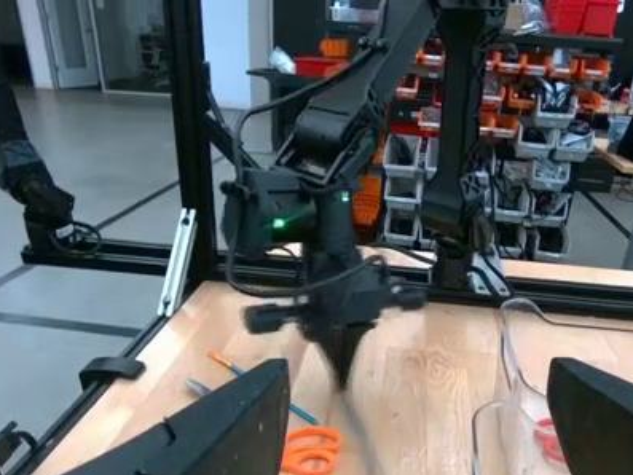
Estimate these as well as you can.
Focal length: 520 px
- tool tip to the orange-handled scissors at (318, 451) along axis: 11.1 in
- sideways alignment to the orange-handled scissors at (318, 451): left by 2.2 in
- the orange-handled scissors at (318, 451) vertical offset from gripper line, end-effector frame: down by 9.4 in
